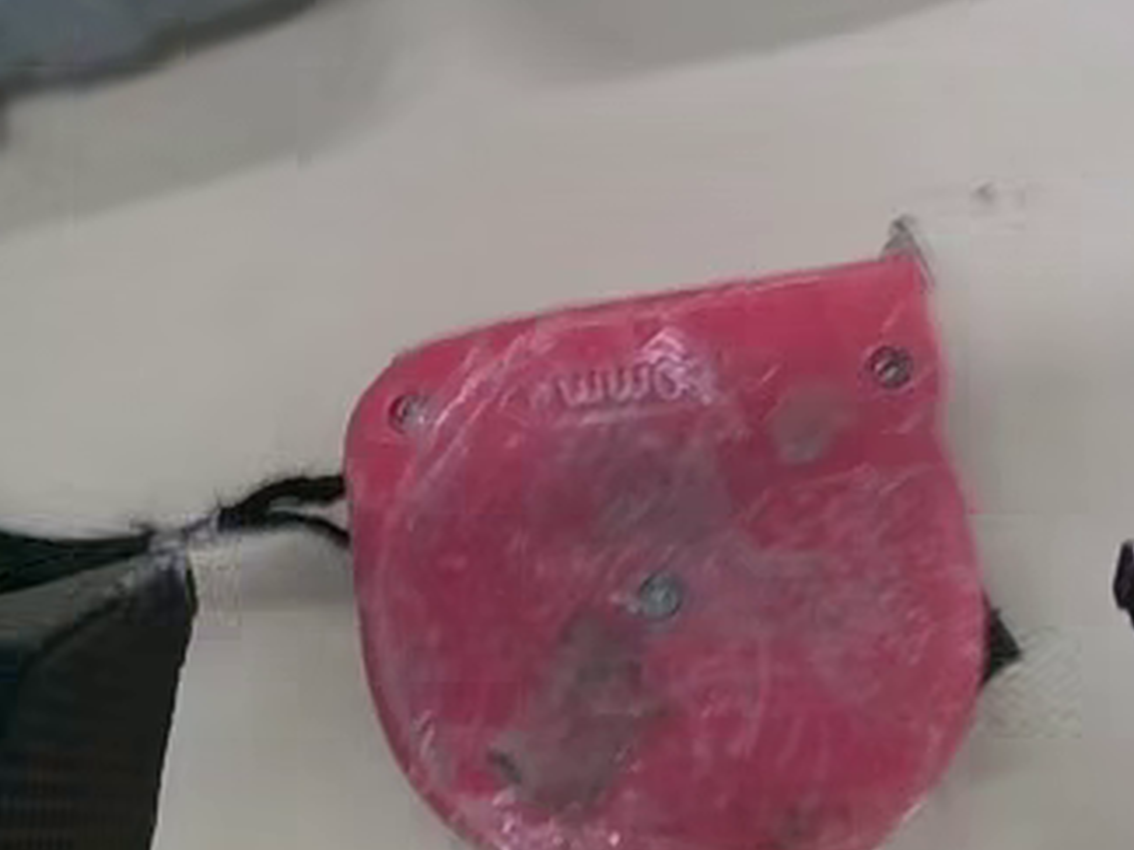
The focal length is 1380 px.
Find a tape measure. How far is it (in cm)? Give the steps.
Position in the image: (680, 568)
Edge pixels: (364, 670), (971, 530)
Size in pixels = sqrt((971 - 364)^2 + (670 - 530)^2) = 623 px
Real size ≈ 5.4 cm
Distance = focal length * real size / size in pixels = 1380 * 5.4 / 623 = 12.0 cm
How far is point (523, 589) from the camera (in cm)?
12.2
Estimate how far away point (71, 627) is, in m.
0.080
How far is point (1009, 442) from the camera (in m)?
0.132
